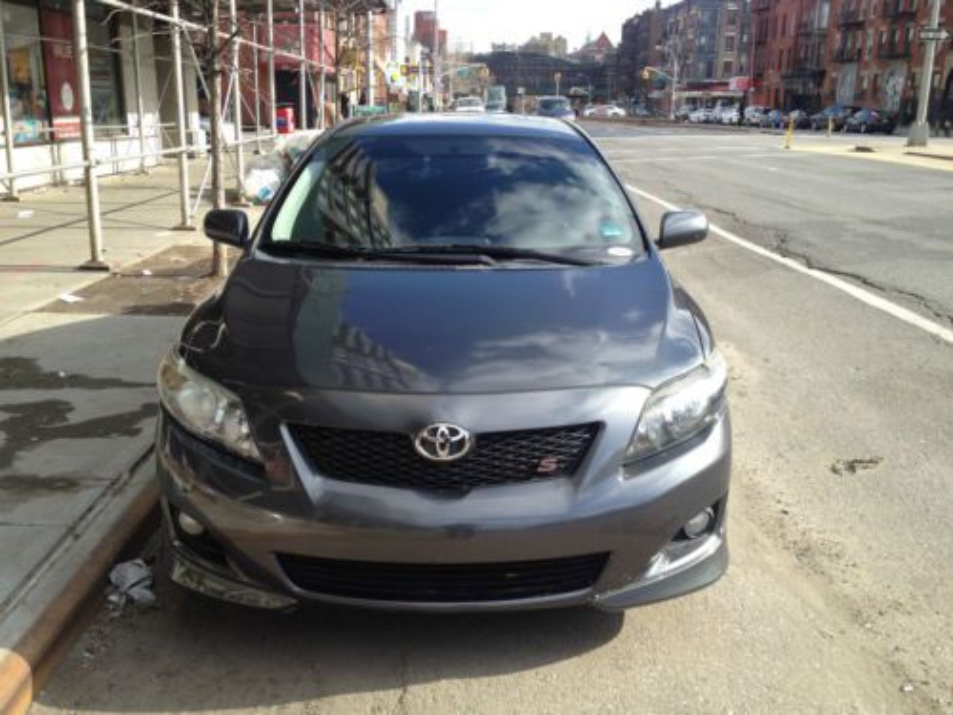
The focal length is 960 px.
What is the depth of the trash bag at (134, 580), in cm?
354.5
